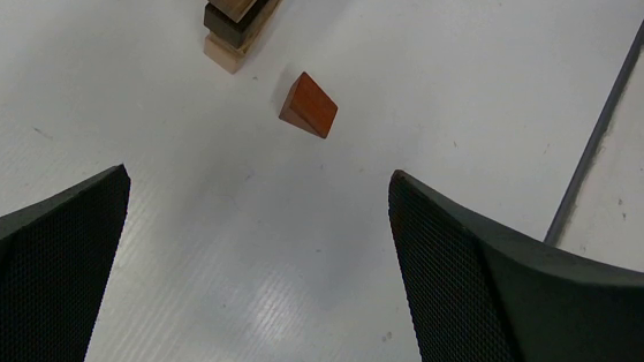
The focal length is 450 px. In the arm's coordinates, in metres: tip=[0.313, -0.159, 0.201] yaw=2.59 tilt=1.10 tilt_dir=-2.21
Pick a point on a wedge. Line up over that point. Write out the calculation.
Wedge: at (309, 105)
Spot straight below the gripper: (222, 201)
Error right in the picture ~ 0.059 m
Error up in the picture ~ 0.070 m
Picture right, in the arm's axes = (cos(yaw), sin(yaw)) = (cos(2.59), sin(2.59)) = (-0.852, 0.524)
Picture up, in the arm's axes = (-sin(yaw), cos(yaw)) = (-0.524, -0.852)
Move = error right * picture right + error up * picture up = 0.059 * (-0.852, 0.524) + 0.070 * (-0.524, -0.852) = (-0.087, -0.029) m
New position = tip + move = (0.313, -0.159) + (-0.087, -0.029) = (0.226, -0.188) m
Distance to move = sqrt((-0.087)**2 + (-0.029)**2) = 0.092 m
Lined up before moving (within 0.02 m)? 0.092 >= 0.02, so no
